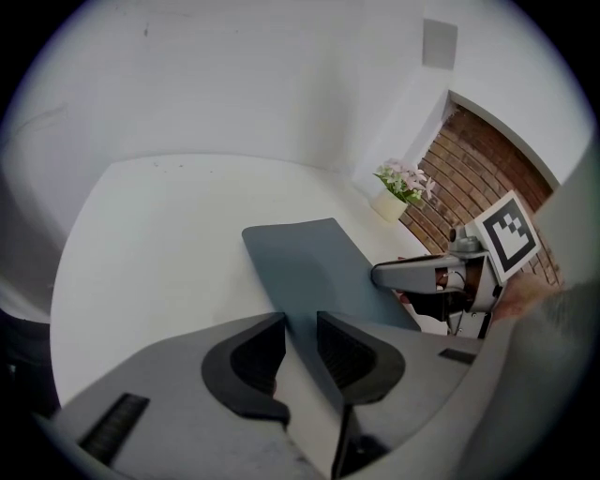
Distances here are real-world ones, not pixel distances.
1. The spot at (269, 131) and the spot at (257, 331): distance? Round it.
approximately 0.43 metres
2. Please report the distance between the lens and the spot at (239, 117). Round it.
approximately 0.26 metres
3. In three-dimensional space, how far apart are the spot at (387, 279) and the spot at (194, 174)? Round it.
approximately 0.33 metres
4. what is distance of the spot at (257, 331) to the camera
Round it.
approximately 0.07 metres
5. Give me the range from the camera to the spot at (387, 279). Round it.
approximately 0.15 metres
